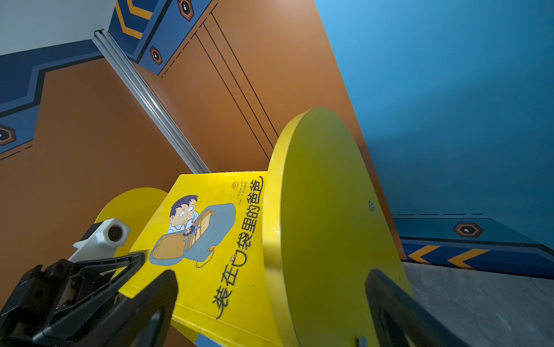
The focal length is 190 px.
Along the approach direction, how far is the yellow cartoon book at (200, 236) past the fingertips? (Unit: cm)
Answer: 9 cm.
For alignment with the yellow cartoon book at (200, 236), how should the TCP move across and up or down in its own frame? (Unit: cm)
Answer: Left by 7 cm and down by 6 cm.
